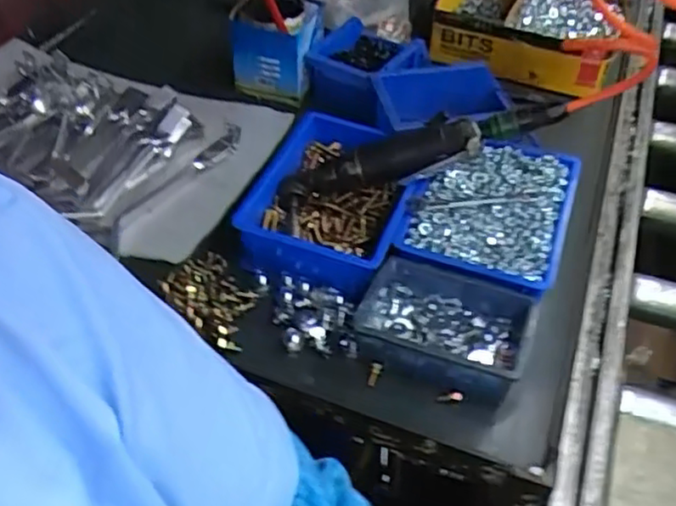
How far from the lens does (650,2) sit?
1.054 metres

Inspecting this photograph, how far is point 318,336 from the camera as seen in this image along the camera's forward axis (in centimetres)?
61.0

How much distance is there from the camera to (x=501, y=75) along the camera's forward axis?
937 mm

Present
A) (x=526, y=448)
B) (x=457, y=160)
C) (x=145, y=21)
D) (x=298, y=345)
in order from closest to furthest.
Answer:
(x=526, y=448) < (x=298, y=345) < (x=457, y=160) < (x=145, y=21)

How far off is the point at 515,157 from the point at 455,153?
0.288ft

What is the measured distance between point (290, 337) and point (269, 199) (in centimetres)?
15.8

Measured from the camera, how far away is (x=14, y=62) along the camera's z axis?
2.883ft

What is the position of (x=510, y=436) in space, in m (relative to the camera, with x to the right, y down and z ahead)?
(0.143, 0.152, 0.556)

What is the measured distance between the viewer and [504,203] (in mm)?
671

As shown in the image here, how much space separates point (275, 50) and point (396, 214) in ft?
1.025

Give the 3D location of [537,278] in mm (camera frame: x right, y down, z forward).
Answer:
(179, 22, 604)

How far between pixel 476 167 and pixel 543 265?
13.6 cm

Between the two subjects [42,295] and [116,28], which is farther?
[116,28]

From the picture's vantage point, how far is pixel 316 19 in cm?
86.0

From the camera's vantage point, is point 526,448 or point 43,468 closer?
point 43,468

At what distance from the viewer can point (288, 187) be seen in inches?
26.84

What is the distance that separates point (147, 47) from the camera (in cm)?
133.8

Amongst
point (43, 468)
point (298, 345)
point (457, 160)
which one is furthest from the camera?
point (457, 160)

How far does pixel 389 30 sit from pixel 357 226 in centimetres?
40.7

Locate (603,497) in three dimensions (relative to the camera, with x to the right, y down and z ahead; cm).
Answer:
(21.3, 19.6, 54.0)

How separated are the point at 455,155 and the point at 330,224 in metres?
0.144

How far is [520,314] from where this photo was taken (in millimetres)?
608

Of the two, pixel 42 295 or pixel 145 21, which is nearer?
pixel 42 295
